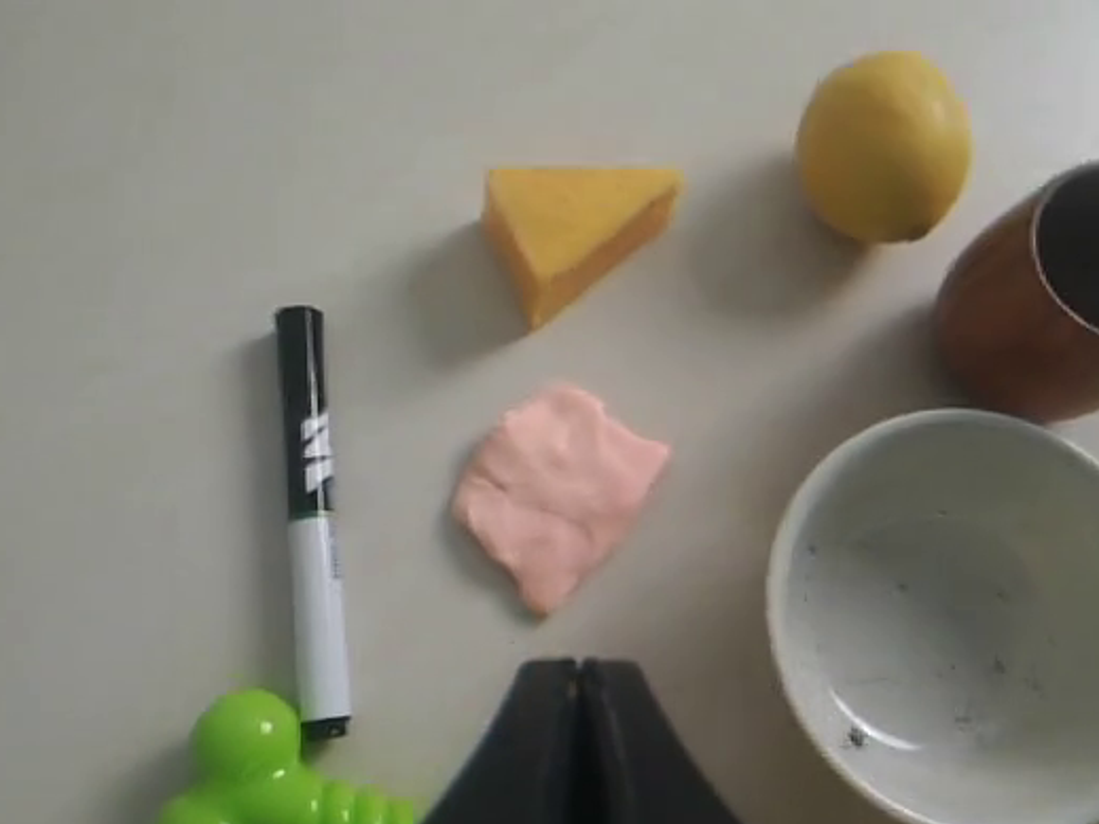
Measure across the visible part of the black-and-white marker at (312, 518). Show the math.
True size ≈ 14.4 cm
Edges: (299, 309), (327, 738)
Apparent size = √((327 − 299)² + (738 − 309)²) = 430 px
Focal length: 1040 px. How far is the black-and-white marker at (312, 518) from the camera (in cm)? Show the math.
Depth = focal length × true size ÷ apparent size = 1040 × 14.4 ÷ 430 = 34.8 cm
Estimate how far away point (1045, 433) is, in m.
0.331
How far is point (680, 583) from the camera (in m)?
0.360
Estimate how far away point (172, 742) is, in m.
0.330
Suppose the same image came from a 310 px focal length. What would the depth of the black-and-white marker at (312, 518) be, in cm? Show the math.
Depth = focal length × true size ÷ apparent size = 310 × 14.4 ÷ 430 = 10.4 cm
